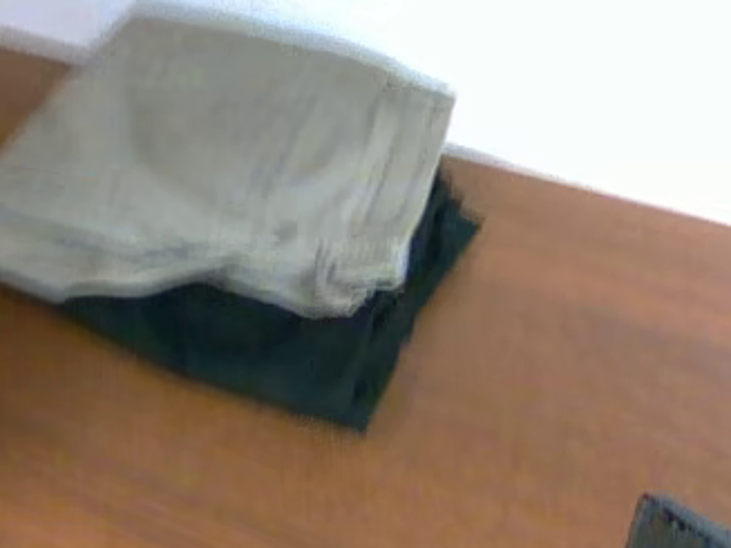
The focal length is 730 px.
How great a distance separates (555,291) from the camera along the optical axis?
1.759 feet

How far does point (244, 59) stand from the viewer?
57.8 cm

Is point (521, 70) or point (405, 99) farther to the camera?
point (521, 70)

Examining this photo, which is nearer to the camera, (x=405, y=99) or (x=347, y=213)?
(x=347, y=213)

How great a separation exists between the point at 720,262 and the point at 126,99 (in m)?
0.47

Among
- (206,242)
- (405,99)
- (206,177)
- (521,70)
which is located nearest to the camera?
(206,242)

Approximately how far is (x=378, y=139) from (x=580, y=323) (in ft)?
0.62

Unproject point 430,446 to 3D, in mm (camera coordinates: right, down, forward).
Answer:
(36, 100, 428)

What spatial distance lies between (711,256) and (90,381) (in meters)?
0.47

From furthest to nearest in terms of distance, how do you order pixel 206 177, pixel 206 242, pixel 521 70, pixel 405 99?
pixel 521 70
pixel 405 99
pixel 206 177
pixel 206 242

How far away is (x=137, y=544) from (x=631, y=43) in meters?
0.48

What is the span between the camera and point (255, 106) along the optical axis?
538 mm

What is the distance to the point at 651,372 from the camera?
49.4 cm

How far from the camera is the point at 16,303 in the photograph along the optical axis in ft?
1.50

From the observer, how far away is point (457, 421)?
44.3 cm

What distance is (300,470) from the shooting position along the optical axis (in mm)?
402

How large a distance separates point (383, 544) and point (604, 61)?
1.302ft

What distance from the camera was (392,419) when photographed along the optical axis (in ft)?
1.43

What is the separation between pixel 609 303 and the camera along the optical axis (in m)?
0.54

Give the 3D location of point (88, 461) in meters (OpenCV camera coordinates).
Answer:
(-0.154, 0.104, 0.386)

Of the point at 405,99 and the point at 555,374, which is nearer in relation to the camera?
the point at 555,374

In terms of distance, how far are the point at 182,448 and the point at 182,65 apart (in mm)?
313

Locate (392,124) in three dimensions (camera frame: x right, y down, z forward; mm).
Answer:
(18, -108, 534)
